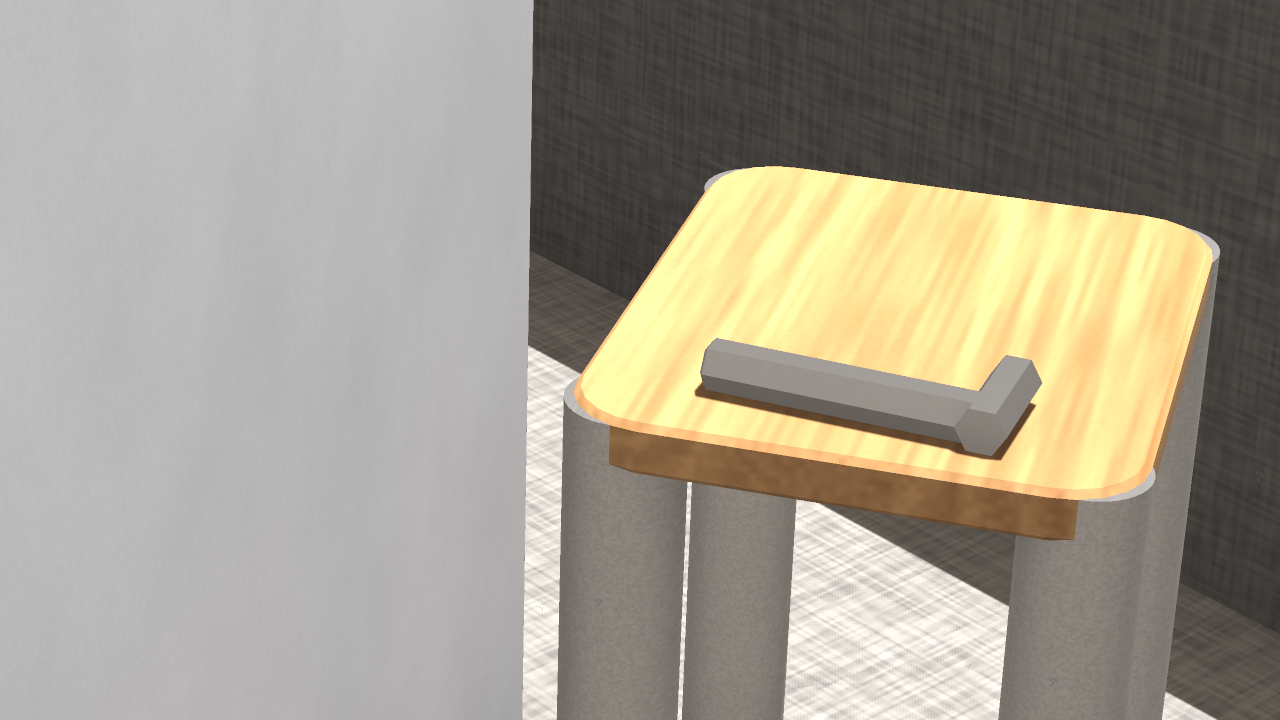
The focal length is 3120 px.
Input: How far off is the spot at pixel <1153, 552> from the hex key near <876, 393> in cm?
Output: 9.5 cm
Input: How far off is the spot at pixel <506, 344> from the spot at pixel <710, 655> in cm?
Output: 6.3 cm
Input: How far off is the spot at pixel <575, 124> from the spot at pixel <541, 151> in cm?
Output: 1.7 cm
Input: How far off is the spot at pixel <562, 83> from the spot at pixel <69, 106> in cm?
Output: 41.9 cm
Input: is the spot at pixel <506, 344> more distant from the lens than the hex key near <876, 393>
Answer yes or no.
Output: yes
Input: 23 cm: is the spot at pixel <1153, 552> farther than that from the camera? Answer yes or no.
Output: yes
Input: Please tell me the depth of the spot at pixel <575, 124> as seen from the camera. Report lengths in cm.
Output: 74.6 cm
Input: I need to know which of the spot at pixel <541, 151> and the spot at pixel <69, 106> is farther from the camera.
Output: the spot at pixel <541, 151>
